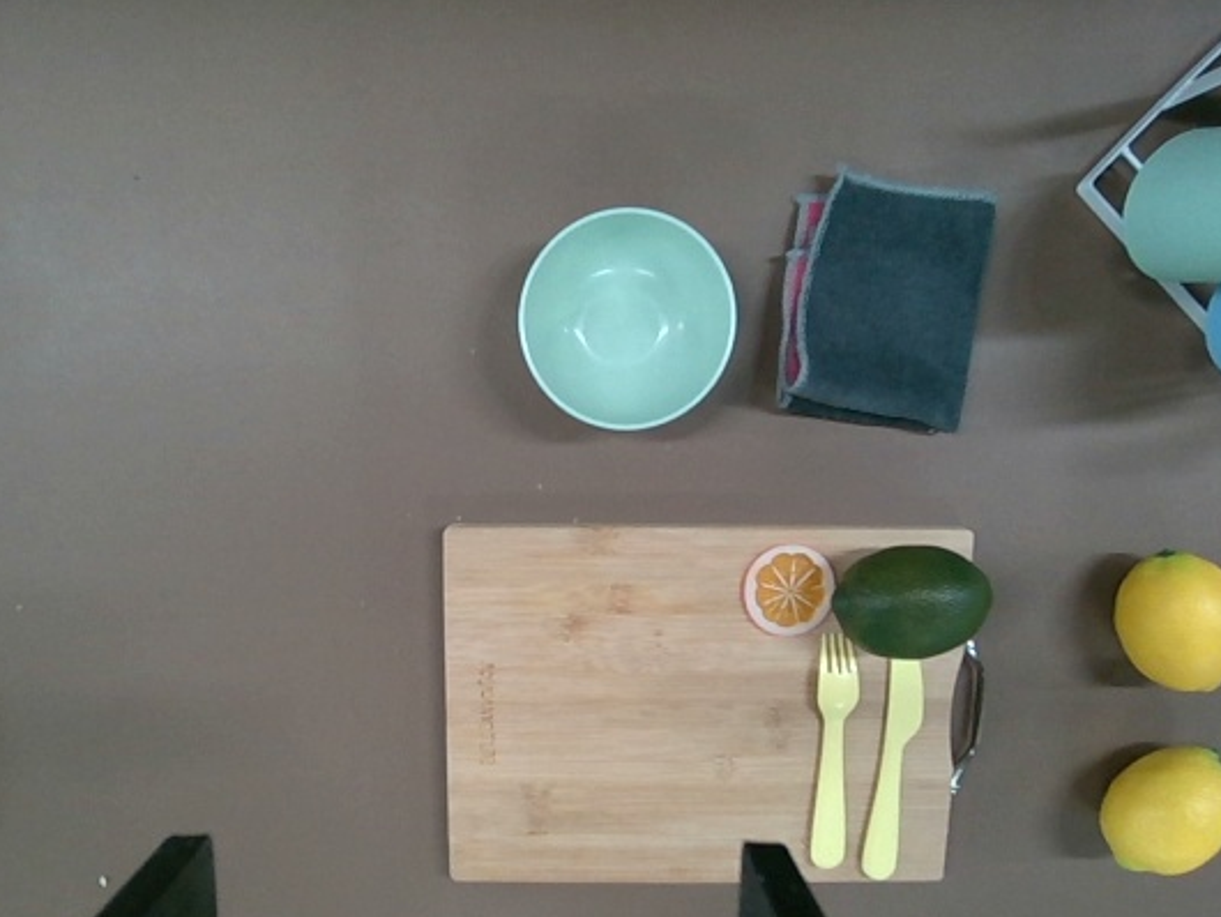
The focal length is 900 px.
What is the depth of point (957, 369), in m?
0.531
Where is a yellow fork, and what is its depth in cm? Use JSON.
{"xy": [839, 690], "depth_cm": 56.1}
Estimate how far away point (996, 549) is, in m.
0.567
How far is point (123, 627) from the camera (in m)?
0.582
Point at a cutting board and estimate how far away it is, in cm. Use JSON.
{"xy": [634, 731], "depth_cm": 57.7}
